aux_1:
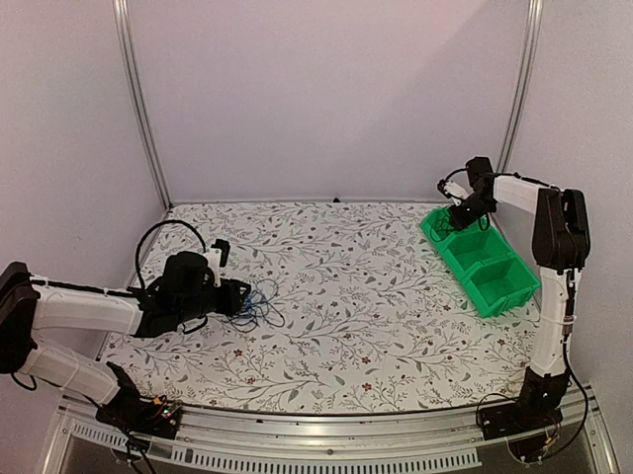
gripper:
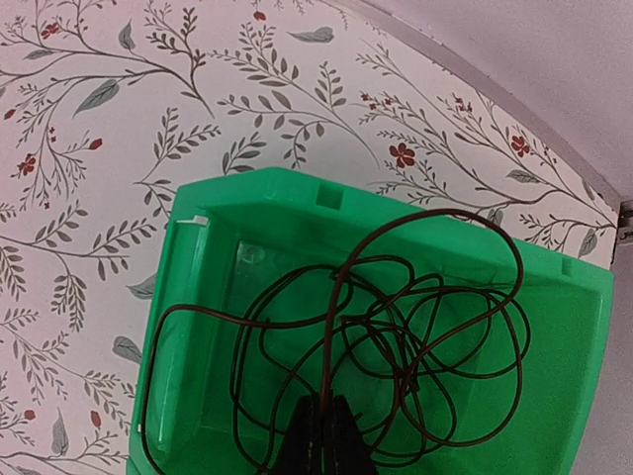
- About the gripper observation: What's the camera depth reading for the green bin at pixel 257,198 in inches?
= 3.5
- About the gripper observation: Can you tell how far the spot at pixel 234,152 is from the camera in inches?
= 6.5
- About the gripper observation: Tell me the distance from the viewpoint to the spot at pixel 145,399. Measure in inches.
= 4.3
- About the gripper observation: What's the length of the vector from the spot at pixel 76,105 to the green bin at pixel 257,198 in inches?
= 6.2
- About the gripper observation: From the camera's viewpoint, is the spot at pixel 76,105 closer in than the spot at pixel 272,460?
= No
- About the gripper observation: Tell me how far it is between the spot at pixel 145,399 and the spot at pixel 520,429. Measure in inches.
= 6.2
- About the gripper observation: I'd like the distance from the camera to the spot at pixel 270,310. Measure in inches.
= 6.1
